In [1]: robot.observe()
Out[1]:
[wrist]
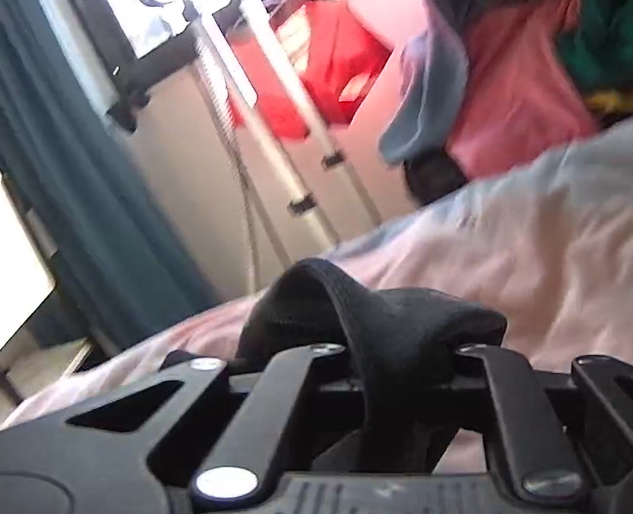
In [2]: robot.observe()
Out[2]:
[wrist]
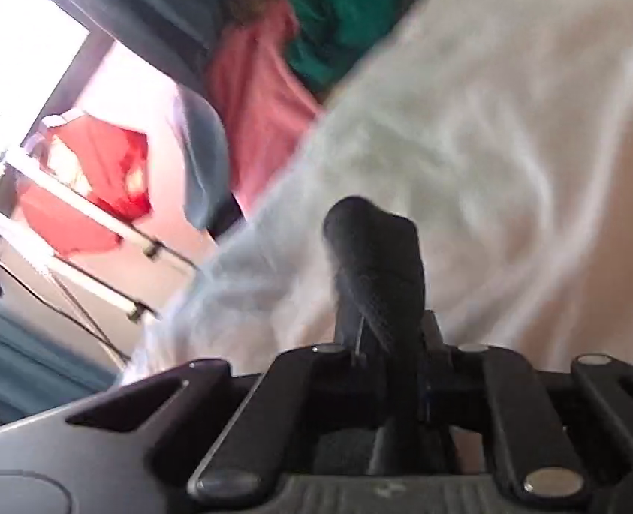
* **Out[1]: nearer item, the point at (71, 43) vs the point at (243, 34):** The point at (243, 34).
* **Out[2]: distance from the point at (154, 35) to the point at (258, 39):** 9.2 inches.
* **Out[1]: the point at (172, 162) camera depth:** 64.0 inches.
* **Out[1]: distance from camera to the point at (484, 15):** 42.5 inches.
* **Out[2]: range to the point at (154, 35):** 43.2 inches.
